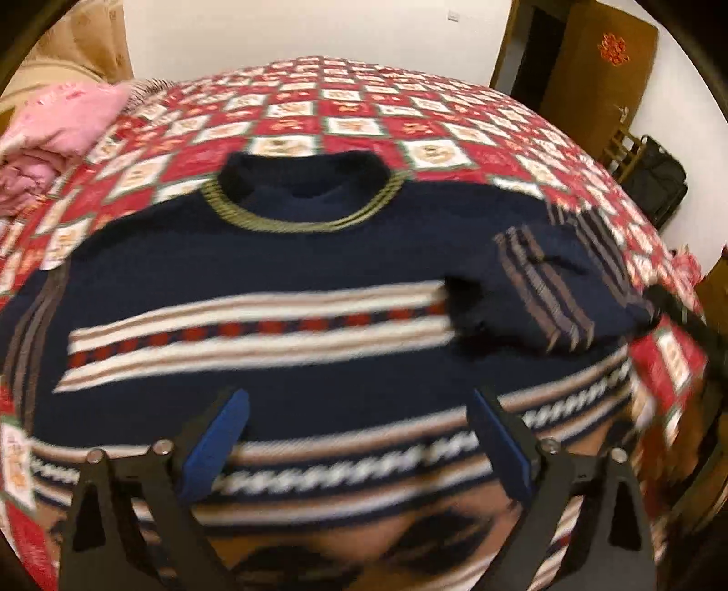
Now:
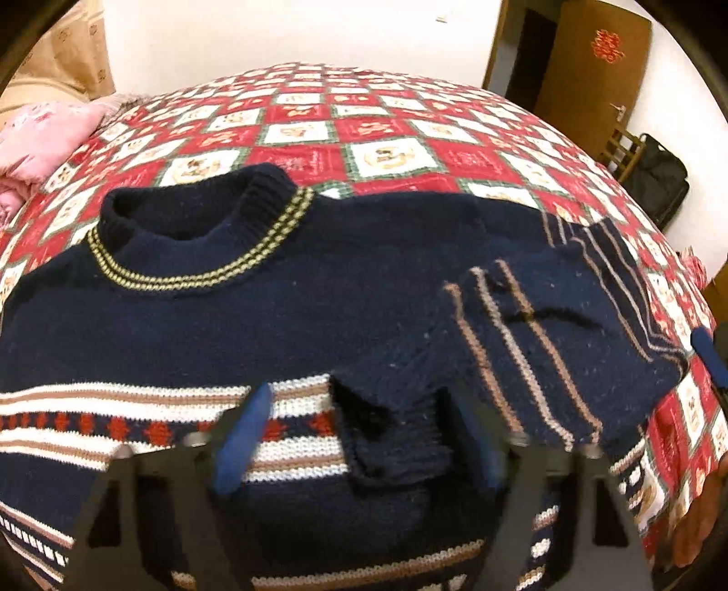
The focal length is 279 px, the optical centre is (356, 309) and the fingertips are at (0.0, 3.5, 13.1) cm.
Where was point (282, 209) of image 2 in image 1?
[384, 184]
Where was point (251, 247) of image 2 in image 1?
[363, 207]
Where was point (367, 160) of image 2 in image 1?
[418, 155]
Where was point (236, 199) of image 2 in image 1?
[345, 174]
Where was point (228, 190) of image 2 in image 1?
[333, 166]
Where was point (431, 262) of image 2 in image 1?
[480, 225]
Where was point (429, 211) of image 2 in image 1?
[478, 194]
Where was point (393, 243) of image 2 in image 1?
[456, 213]
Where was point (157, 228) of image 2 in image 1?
[277, 187]
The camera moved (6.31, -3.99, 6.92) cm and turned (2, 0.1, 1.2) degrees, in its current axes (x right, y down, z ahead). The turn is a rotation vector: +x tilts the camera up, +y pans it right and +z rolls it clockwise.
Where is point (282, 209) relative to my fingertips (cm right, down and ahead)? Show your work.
Same point in image 1: (384, 184)
Lens distortion: too large to triangulate
Estimated depth ~ 15.2 cm
Right of the camera ~ -4.3 cm
Down from the camera ~ -5.9 cm
Offset = (right, down, depth) - fingertips = (-4.3, -5.9, 15.2) - (0.0, 3.5, 13.1) = (-4.3, -9.4, 2.1) cm
Would the fingertips close on that exact spot? no
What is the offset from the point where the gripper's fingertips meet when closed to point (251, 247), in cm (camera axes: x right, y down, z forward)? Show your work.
Same point in image 1: (363, 207)
Lens distortion: too large to triangulate
Estimated depth ~ 14.9 cm
Right of the camera ~ -6.0 cm
Down from the camera ~ -3.6 cm
Offset = (right, down, depth) - fingertips = (-6.0, -3.6, 14.9) - (0.0, 3.5, 13.1) = (-6.0, -7.1, 1.8) cm
Would the fingertips close on that exact spot? no
